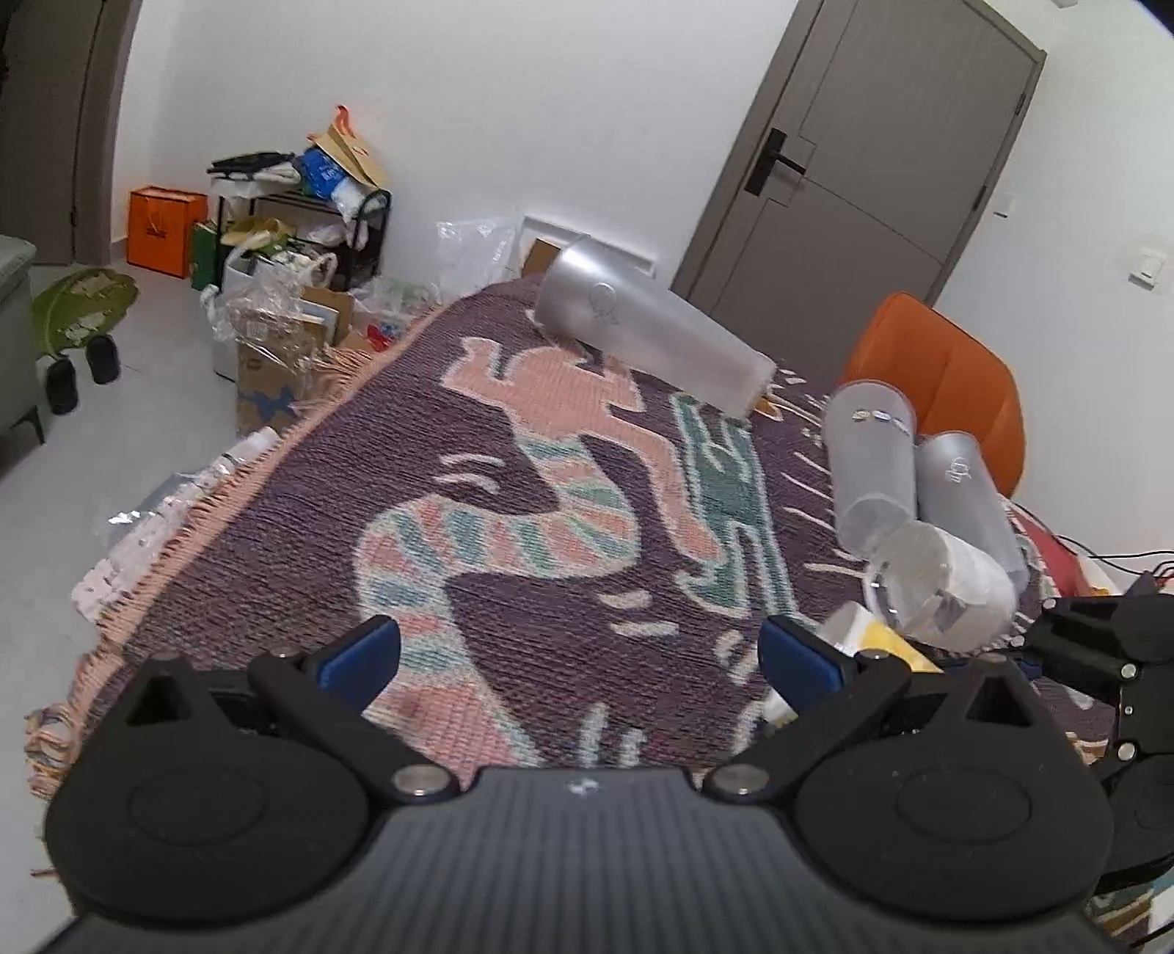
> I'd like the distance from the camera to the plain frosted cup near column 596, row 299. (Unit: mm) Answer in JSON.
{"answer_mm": 390}
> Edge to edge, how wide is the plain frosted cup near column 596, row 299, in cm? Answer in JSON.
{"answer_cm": 6.4}
